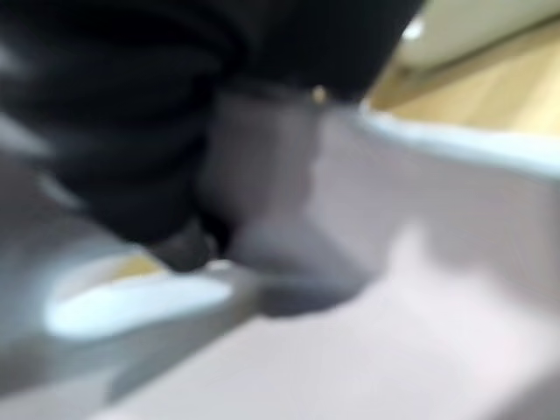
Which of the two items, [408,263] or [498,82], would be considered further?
[498,82]

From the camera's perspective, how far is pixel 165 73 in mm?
48

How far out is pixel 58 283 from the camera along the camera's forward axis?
8.2 centimetres

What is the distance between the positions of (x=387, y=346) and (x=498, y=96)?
16.3cm

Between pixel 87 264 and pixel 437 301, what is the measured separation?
0.327ft

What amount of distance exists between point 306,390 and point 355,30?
8.5cm

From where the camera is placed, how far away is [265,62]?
2.43 inches

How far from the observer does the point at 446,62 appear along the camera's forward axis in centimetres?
21.2

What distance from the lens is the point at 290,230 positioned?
0.07 m

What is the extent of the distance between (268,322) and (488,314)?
0.186ft

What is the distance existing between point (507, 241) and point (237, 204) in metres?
0.07

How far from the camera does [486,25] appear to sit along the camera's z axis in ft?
0.57

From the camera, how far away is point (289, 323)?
0.08m

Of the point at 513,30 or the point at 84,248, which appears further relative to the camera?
the point at 513,30

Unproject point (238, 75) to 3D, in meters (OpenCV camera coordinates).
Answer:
(-0.006, -0.034, 0.063)

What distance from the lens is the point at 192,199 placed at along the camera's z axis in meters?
0.07

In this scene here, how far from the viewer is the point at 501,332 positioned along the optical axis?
6.9cm

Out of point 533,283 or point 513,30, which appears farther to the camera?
point 513,30

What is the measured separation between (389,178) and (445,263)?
26mm

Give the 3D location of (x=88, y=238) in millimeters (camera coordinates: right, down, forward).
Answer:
(-51, 4, 80)

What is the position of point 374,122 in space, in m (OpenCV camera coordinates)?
(0.028, -0.026, 0.072)
